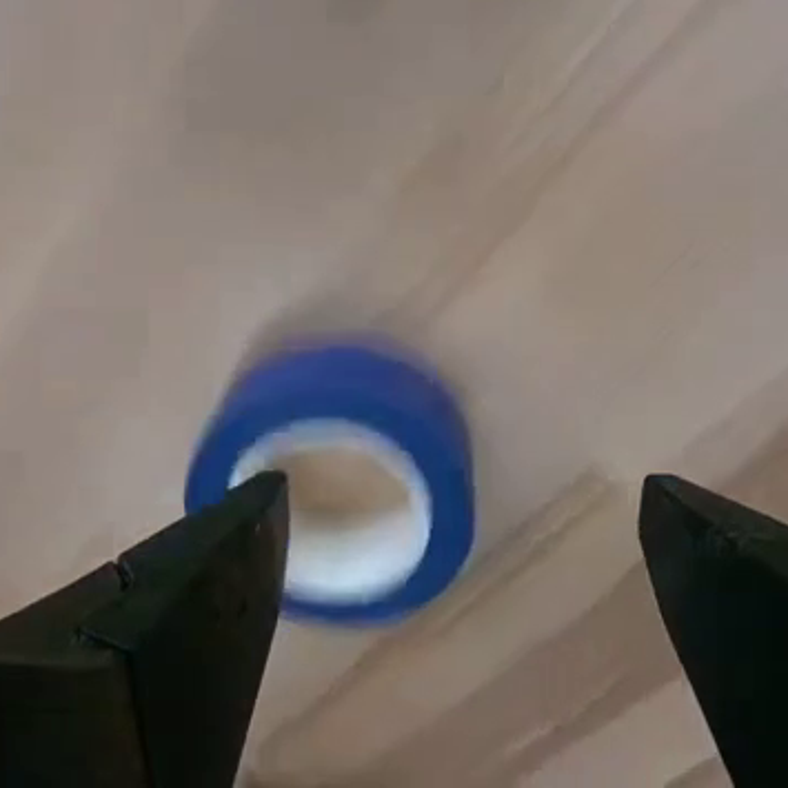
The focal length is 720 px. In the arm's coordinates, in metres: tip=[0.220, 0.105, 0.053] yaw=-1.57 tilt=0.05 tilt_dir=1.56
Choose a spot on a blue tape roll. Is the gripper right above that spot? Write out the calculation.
Blue tape roll: at (349, 389)
Spot straight below the gripper: (461, 393)
Gap right in the image ≈ -0.023 m
Gap up in the image ≈ 0.006 m
Image right, in the arm's axes = (cos(yaw), sin(yaw)) = (cos(-1.57), sin(-1.57)) = (0.001, -1.000)
Image up, in the arm's axes = (-sin(yaw), cos(yaw)) = (1.000, 0.001)
Move = gap right × image right + gap up × image up = -0.023 × (0.001, -1.000) + 0.006 × (1.000, 0.001) = (0.006, 0.023) m
Goal = tip + move = (0.220, 0.105) + (0.006, 0.023) = (0.226, 0.128) m
Length of the move = √(0.006² + 0.023²) = 0.024 m
Lined up (within 0.02 m)? 0.024 ≥ 0.02, so no
